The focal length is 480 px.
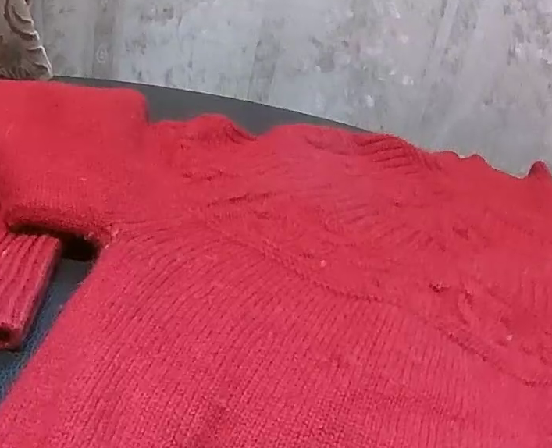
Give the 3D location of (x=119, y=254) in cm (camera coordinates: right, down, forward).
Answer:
(-5.9, 1.0, 17.7)

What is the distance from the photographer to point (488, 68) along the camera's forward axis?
1.525 feet

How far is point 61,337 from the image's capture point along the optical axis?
138mm

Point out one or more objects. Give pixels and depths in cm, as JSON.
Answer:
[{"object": "red knit sweater", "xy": [414, 363], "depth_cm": 16.1}]

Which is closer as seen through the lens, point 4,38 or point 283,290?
point 283,290

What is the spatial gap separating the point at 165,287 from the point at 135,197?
0.203 ft

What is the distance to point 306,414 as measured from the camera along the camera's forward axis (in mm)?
132

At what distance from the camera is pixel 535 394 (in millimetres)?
163

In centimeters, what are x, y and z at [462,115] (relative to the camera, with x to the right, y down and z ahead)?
(20.3, -12.8, 49.6)

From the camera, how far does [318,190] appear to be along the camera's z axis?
253 mm

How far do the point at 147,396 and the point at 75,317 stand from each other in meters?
0.042

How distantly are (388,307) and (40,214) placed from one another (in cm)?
14.7

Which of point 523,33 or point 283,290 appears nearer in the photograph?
point 283,290

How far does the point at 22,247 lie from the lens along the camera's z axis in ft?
0.573

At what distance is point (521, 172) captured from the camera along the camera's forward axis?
0.507 m

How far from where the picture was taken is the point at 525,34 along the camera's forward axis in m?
0.436

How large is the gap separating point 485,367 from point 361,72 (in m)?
0.396

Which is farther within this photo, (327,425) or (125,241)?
(125,241)
